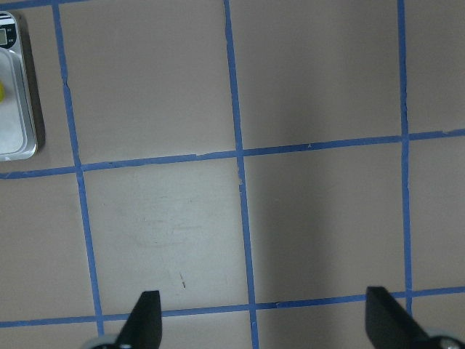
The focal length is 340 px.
[request] What's the distance to the silver scale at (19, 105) from the camera position?
[reply] Approximately 455 mm
[request] How far must the end effector travel sideways and vertically to aim directly at the silver scale?
[reply] 305 mm to the left / 119 mm up
